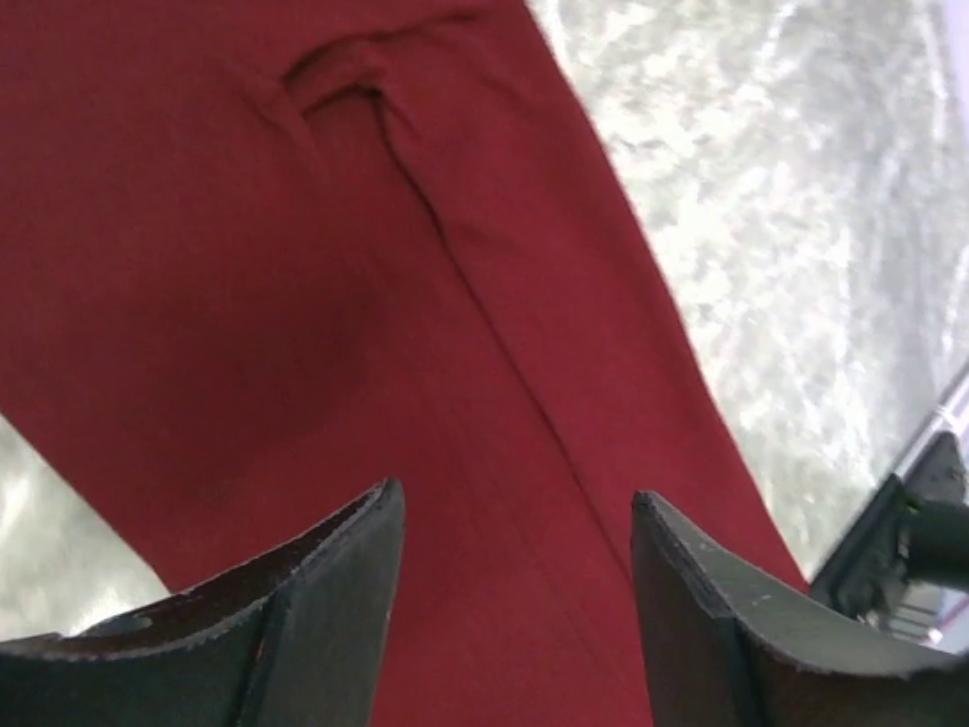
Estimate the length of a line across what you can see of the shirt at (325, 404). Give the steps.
Physical size ~ 24.3 cm
Endpoints: (98, 510), (650, 254)
Size in the image = sqrt((650 - 98)**2 + (510 - 254)**2) = 608 px
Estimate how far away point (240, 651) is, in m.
0.072
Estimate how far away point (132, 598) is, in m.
0.216
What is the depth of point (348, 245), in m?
0.245
